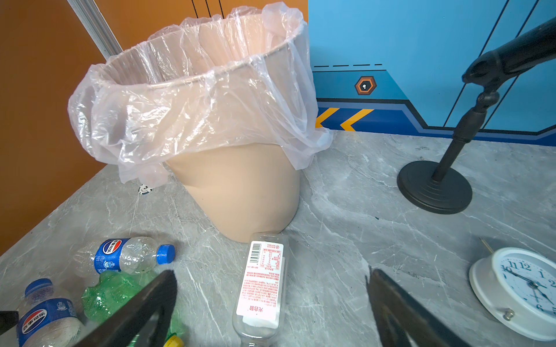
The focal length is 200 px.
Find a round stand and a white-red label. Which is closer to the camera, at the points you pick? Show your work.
Round stand: pixel (444, 198), depth ≈ 34.3 cm
White-red label: pixel (257, 302), depth ≈ 25.4 cm
Compare the depths: 25.4 < 34.3
Closer to the camera: white-red label
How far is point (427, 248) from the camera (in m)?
0.307
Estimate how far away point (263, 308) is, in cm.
24.9
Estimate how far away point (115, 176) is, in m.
0.550
